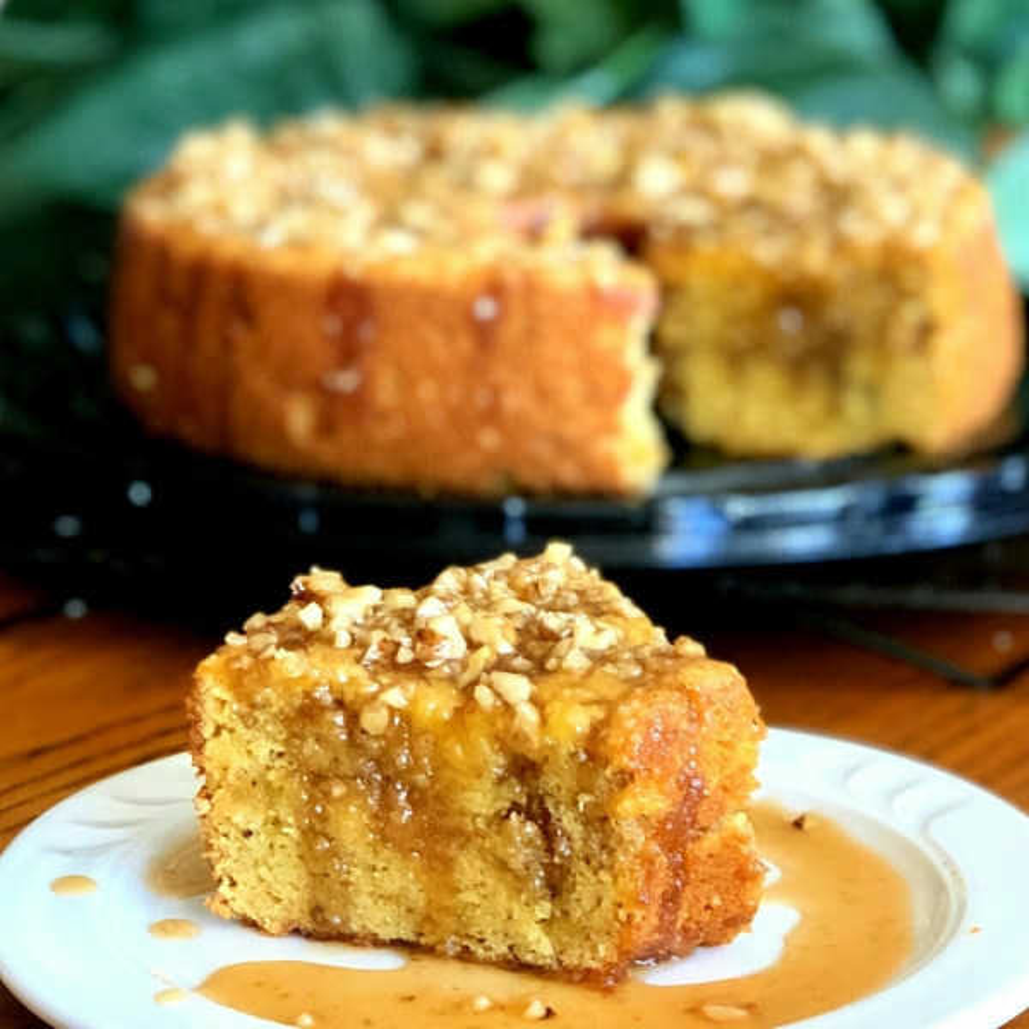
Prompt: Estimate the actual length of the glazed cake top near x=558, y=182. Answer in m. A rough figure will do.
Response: 0.23

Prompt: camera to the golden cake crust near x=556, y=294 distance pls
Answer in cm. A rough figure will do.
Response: 67

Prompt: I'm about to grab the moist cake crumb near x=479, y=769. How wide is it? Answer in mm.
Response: 89

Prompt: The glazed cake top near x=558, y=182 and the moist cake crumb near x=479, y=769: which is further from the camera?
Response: glazed cake top

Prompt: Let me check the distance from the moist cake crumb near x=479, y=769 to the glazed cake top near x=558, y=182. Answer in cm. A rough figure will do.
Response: 35

